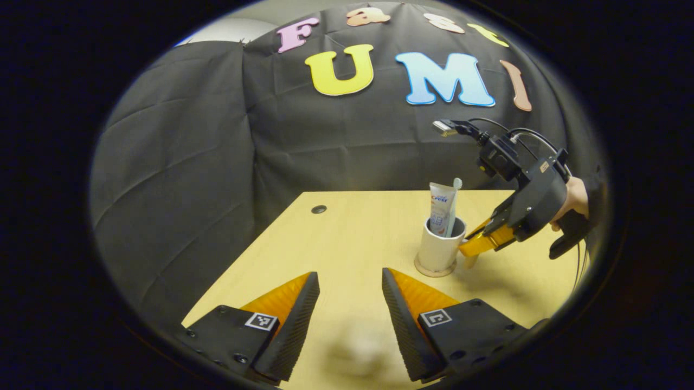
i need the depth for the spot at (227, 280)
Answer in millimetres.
343 mm
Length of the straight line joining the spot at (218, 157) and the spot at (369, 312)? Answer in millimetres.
1007 mm
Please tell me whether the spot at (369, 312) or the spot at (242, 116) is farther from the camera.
The spot at (242, 116)
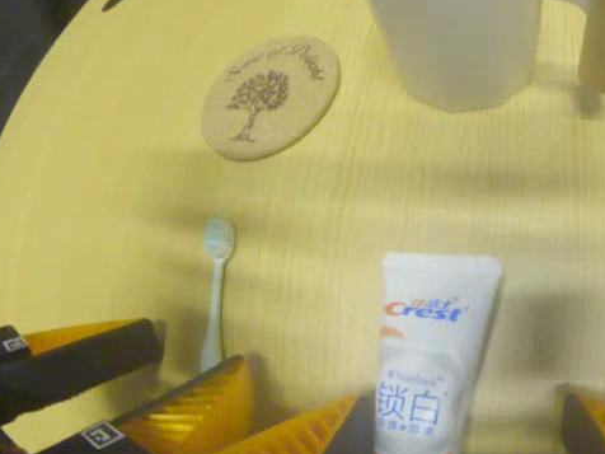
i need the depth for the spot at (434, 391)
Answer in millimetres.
135 mm
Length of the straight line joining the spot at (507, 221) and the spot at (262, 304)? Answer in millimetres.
126 mm
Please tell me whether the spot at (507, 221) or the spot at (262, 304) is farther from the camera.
The spot at (262, 304)
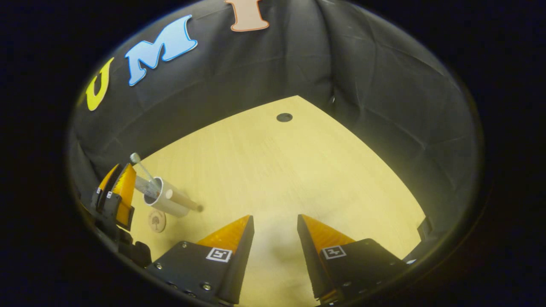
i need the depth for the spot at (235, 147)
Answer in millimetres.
400 mm
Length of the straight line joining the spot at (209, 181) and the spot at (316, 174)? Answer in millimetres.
269 mm
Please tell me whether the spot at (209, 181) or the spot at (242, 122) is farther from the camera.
The spot at (242, 122)
